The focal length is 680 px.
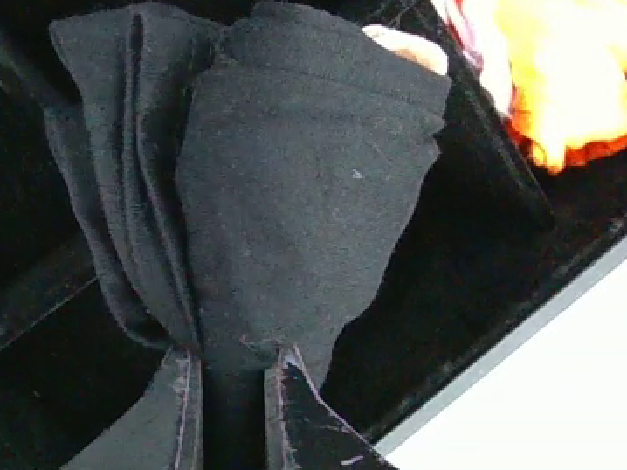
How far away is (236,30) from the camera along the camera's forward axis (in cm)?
12.3

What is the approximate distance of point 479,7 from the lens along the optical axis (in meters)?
0.18

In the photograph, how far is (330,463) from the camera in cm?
8.2

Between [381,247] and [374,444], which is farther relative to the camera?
[374,444]

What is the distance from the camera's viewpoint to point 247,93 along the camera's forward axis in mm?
121

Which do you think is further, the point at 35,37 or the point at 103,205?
the point at 35,37

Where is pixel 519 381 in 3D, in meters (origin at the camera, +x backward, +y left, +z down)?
(-0.271, -0.079, 0.057)

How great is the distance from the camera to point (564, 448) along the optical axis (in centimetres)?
28.4

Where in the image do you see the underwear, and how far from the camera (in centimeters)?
(278, 184), 12.4 centimeters

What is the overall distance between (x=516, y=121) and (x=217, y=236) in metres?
0.10

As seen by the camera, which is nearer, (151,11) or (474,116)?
(151,11)

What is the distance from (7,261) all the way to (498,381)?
186mm

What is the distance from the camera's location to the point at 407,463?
26.9cm

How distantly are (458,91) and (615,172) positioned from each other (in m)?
0.05

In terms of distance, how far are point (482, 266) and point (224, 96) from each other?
105mm

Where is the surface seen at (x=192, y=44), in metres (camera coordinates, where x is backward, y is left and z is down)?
(-0.128, 0.023, -0.036)

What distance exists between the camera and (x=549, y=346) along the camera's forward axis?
270 mm

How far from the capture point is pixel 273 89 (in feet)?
0.40
